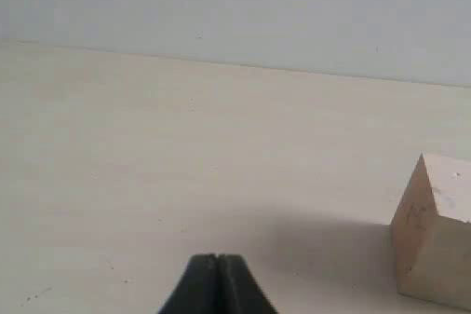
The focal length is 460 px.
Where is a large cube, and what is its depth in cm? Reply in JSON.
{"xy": [460, 237], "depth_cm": 30.8}
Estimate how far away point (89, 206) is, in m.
0.396
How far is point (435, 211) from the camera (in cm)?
31.1
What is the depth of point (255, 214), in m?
0.409
